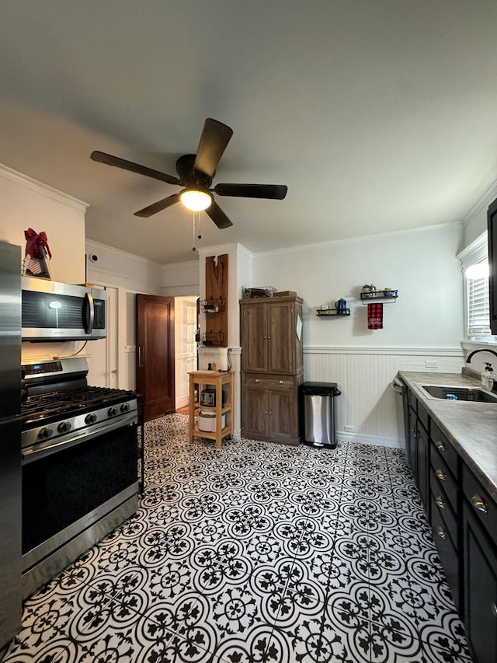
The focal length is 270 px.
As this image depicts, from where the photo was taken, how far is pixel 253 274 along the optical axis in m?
4.32

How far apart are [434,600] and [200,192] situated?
9.12 feet

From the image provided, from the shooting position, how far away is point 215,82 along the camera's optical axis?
1380 mm

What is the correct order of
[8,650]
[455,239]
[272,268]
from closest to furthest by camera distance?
[8,650], [455,239], [272,268]

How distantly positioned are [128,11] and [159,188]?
1.30 metres

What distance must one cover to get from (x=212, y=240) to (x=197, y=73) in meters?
2.41

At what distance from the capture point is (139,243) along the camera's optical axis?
12.7 feet

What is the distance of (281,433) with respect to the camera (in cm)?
361

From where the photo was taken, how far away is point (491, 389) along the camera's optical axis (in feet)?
7.11

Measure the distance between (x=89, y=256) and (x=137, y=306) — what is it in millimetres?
986

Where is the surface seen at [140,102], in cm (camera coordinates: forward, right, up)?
(149, -58, 124)

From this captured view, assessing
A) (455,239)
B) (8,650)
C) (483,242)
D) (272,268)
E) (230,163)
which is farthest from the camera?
(272,268)

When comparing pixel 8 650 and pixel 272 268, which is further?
pixel 272 268

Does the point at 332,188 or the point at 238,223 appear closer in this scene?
the point at 332,188

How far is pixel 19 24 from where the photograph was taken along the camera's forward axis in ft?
3.63

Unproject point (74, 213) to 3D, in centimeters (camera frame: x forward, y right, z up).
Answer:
(254, -162, 109)

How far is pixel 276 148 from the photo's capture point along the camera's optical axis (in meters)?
1.87

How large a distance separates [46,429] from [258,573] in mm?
1500

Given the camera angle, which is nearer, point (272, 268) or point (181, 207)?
point (181, 207)

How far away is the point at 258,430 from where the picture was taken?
373cm

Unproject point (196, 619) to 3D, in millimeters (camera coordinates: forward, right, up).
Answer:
(1385, -261, -1454)

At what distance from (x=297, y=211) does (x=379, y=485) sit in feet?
9.17

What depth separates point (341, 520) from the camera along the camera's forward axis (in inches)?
83.4
